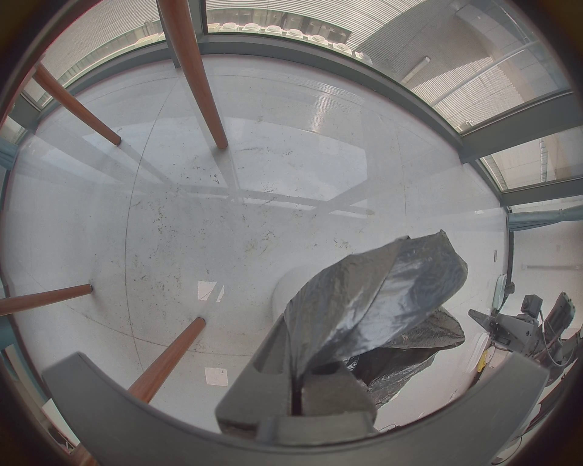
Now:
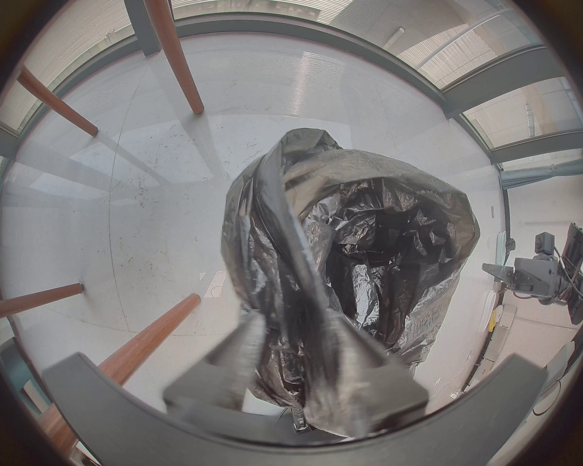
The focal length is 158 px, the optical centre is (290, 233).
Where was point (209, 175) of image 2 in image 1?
[225, 212]
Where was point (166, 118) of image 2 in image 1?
[187, 143]
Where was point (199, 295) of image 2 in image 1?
[205, 319]
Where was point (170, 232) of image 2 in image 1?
[183, 260]
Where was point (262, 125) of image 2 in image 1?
[280, 165]
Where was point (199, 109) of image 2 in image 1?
[220, 142]
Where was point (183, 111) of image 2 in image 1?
[204, 139]
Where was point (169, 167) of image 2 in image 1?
[187, 197]
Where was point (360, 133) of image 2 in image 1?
[373, 178]
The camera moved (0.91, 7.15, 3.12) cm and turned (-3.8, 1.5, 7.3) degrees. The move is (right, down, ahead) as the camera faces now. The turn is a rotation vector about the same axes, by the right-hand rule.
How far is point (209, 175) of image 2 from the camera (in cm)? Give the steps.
In image 1: (225, 212)
Lens distortion: too large to triangulate
Depth by eye ≈ 29.8 cm
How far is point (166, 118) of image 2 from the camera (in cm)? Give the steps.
In image 1: (187, 143)
Lens distortion: too large to triangulate
Depth by eye ≈ 26.7 cm
